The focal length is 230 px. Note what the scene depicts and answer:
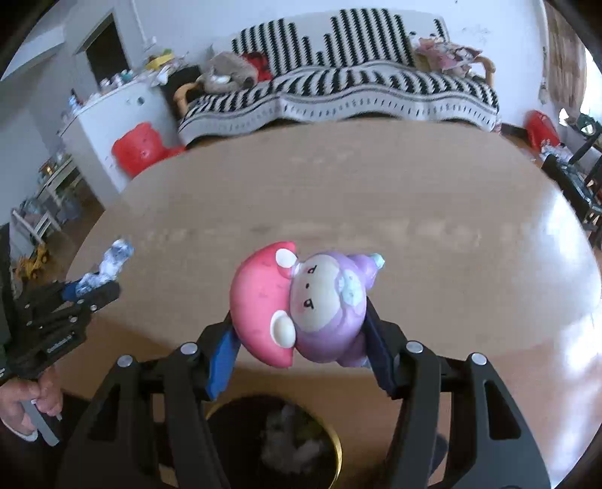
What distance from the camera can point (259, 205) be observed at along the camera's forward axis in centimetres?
33.6

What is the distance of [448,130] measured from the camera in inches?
16.22

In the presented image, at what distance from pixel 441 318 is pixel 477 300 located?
0.05 m

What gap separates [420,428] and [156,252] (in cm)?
38.9

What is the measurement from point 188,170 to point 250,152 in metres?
0.17

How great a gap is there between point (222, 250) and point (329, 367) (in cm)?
19.7

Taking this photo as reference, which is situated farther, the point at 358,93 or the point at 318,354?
the point at 358,93

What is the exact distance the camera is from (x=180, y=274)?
0.28 metres

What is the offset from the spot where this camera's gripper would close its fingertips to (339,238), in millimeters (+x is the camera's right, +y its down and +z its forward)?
(42, -46, 135)

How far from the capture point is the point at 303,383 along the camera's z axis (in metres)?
0.17

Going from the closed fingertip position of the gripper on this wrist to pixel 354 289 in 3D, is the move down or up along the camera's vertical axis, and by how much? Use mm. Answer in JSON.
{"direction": "up", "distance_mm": 18}

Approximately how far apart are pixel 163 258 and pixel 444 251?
1.240 feet

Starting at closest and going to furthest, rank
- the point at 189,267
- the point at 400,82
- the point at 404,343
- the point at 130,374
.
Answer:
the point at 130,374, the point at 404,343, the point at 189,267, the point at 400,82

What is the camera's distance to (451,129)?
41.4cm

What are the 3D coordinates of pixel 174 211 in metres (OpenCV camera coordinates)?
(-0.242, -0.066, 0.388)

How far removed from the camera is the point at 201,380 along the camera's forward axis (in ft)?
0.21

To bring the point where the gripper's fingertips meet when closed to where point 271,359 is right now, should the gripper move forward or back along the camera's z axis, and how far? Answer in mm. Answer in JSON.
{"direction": "back", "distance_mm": 42}

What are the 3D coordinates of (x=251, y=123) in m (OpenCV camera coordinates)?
(-0.244, -0.588, 0.974)

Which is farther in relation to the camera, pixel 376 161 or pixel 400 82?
pixel 400 82

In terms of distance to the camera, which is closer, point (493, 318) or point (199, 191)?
point (493, 318)

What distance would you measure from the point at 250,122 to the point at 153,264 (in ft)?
2.99

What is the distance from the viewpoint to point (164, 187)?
481 millimetres

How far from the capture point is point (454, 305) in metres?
0.18

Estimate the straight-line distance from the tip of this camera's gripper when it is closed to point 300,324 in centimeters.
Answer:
3.8

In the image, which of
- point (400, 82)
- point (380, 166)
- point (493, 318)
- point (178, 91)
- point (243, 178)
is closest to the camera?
point (493, 318)

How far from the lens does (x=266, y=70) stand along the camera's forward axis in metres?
1.11

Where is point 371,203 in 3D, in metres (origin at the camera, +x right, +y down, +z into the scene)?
(0.091, -0.057, 0.292)
